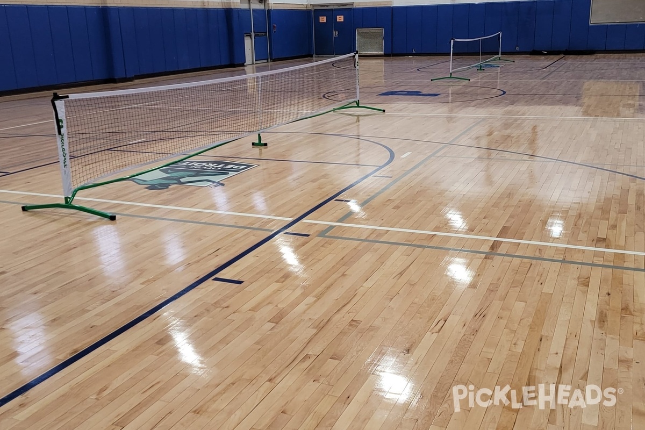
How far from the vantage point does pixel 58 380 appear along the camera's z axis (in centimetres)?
355

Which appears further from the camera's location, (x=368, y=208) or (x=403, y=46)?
(x=403, y=46)

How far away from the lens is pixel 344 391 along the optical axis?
11.1 ft

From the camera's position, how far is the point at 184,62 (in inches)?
947

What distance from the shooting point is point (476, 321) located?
4.12 m

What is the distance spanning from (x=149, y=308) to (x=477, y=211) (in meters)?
3.52

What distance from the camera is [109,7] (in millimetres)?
20547

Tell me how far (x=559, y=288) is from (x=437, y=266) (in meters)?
0.95

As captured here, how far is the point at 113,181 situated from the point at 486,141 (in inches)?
229

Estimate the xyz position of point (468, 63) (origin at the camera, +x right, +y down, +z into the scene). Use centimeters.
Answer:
(601, -620, 2541)

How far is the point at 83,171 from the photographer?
8531mm

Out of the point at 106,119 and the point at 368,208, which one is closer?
the point at 368,208

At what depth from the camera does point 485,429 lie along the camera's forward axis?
303 centimetres

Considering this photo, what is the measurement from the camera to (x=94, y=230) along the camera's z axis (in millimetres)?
6125

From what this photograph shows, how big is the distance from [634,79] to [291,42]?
693 inches

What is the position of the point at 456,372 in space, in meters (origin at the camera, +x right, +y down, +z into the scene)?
(0.76, 0.90, 3.53)

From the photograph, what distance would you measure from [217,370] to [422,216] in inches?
128

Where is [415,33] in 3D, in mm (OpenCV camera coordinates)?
(4524, -8878, 30234)

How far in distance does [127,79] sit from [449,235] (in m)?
18.2

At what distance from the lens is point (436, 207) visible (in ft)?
21.6

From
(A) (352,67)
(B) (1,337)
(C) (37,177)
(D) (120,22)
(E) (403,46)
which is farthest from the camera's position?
(E) (403,46)

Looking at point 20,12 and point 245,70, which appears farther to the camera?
point 245,70

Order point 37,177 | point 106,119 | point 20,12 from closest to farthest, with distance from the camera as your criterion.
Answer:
1. point 37,177
2. point 106,119
3. point 20,12
